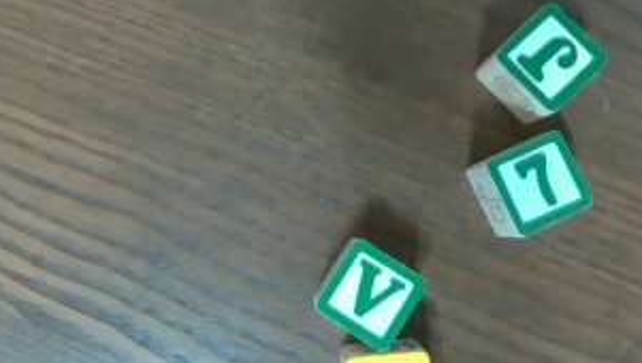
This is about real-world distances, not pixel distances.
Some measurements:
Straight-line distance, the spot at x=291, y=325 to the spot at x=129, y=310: 6.6 centimetres.
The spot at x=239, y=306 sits 27.9 centimetres from the camera.
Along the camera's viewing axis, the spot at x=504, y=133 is 28.8 centimetres out.
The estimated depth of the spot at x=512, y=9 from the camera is 29.2 centimetres.
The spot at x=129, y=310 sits 27.7 centimetres from the camera.
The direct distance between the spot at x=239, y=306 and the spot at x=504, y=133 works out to 12.7 centimetres.
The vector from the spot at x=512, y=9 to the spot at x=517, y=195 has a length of 8.4 centimetres.
